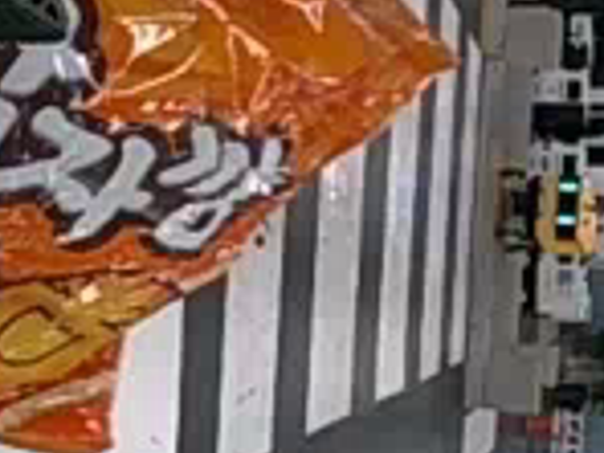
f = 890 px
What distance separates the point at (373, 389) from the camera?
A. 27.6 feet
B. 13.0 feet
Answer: B
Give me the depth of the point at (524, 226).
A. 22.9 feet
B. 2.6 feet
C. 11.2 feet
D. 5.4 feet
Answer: A
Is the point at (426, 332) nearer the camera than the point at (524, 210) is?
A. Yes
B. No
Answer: A
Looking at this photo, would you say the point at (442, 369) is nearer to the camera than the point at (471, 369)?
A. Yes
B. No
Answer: A
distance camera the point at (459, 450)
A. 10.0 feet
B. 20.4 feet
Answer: B
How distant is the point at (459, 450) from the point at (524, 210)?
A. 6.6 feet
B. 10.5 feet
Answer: A
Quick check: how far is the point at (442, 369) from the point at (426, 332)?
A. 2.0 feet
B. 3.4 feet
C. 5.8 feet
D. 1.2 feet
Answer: A
